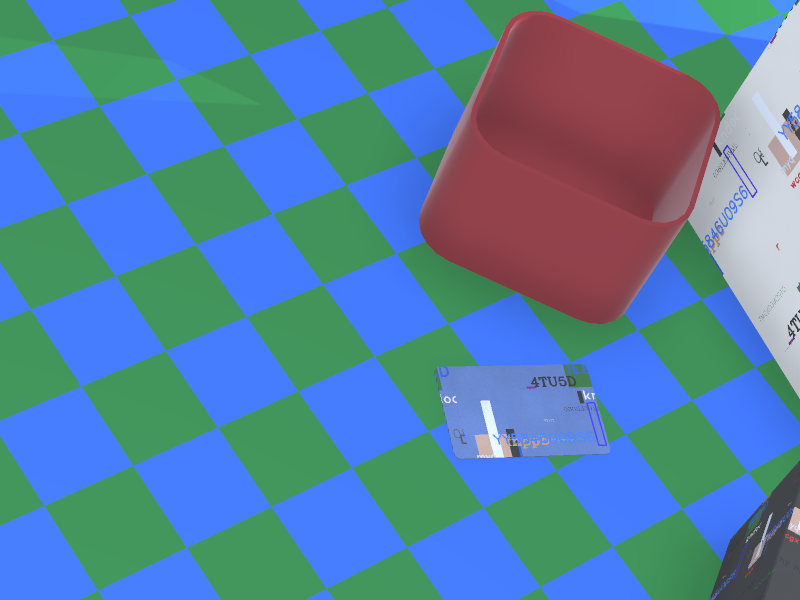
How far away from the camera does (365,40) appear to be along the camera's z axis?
47.38 inches

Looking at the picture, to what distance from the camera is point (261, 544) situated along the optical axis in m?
1.002

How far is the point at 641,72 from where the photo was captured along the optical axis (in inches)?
44.82

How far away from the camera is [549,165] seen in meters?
1.187

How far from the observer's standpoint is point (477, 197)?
1088 mm

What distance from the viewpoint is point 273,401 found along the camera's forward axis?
3.442ft

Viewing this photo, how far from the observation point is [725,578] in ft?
3.431

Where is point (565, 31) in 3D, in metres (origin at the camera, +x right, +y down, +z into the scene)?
(0.088, -0.143, 1.133)

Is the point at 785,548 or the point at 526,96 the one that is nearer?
the point at 785,548

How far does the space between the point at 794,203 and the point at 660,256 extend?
0.258ft

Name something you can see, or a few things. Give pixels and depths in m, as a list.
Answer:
- bin (583, 141): 1.190 m

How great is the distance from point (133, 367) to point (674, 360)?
11.59 inches

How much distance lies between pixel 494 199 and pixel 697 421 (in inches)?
6.37

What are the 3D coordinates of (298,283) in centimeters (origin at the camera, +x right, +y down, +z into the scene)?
(-5.2, -0.8, 109.4)

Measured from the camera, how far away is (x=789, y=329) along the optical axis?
1.141 meters

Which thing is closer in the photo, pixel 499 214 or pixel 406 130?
pixel 499 214

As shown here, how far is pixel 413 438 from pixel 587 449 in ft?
0.305

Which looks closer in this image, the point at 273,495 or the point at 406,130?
the point at 273,495
